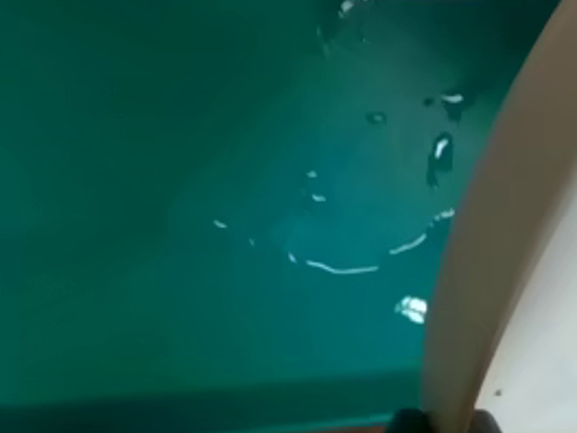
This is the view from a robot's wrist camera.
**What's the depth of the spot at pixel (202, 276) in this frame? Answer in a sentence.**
The camera sees the spot at pixel (202, 276) at a depth of 227 mm.

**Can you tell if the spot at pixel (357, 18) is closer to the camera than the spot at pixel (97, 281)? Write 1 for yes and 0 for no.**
1

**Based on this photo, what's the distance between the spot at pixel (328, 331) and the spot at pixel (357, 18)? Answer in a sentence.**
The distance of the spot at pixel (328, 331) from the spot at pixel (357, 18) is about 118 mm.

